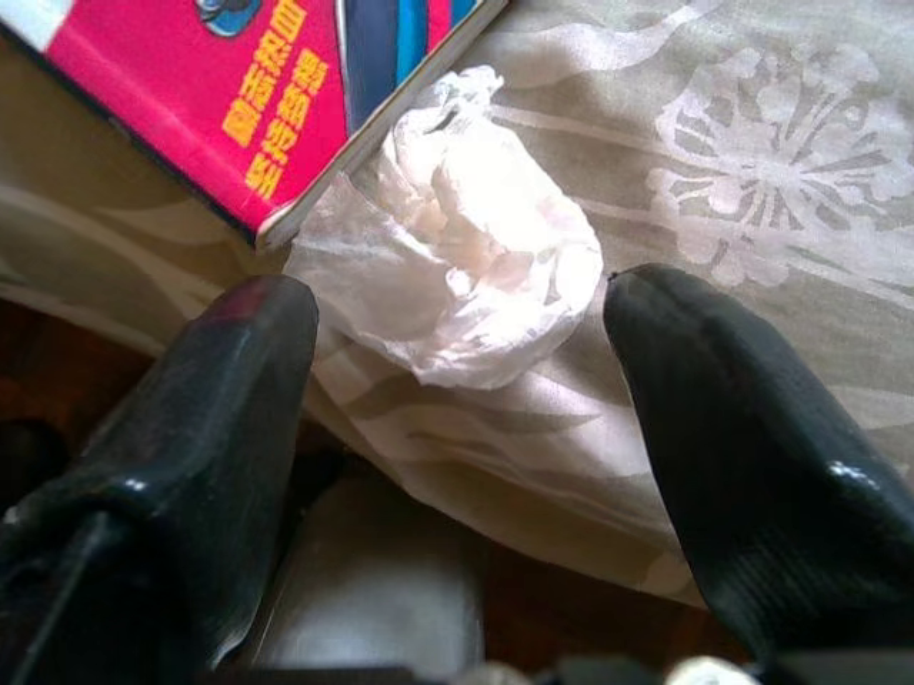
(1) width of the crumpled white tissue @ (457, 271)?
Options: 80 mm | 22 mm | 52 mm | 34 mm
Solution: 52 mm
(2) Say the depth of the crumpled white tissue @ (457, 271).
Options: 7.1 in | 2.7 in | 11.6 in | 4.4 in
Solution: 4.4 in
